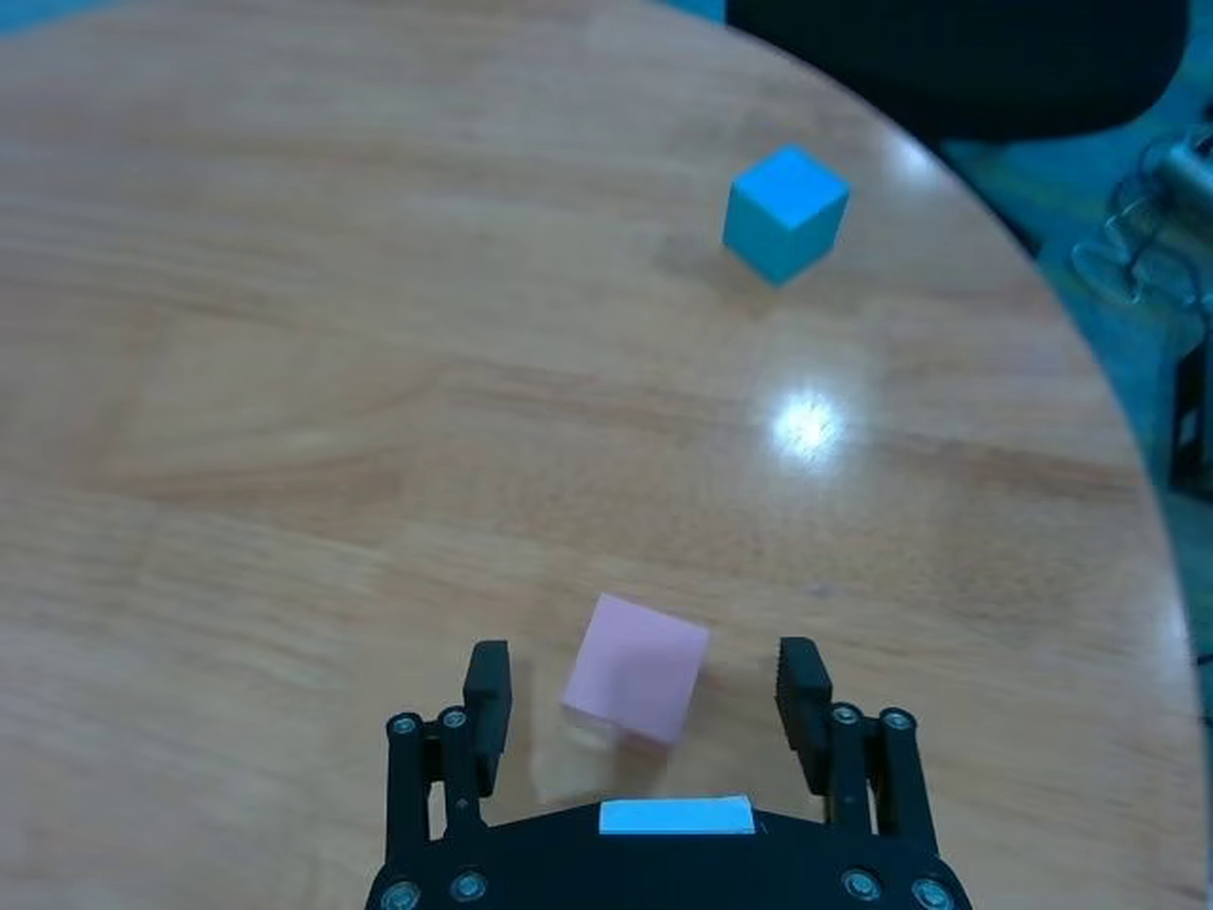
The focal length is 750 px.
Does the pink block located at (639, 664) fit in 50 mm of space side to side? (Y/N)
Y.
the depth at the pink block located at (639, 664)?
18.4 cm.
